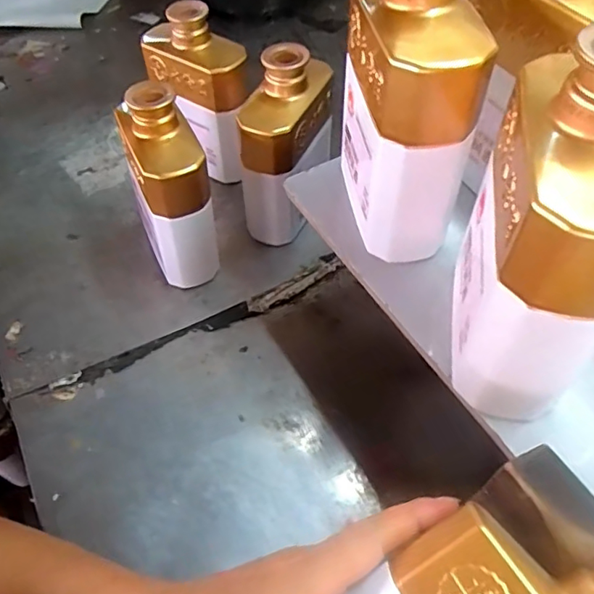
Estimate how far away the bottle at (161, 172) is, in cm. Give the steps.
Edges: (145, 81), (199, 286)
Actual span ≈ 18.4 cm
Apparent span = √((199 − 145)² + (286 − 81)²) = 212 px
Focal length ≈ 530 px
Depth = focal length × actual span / apparent span = 530 × 18.4 / 212 = 46.0 cm
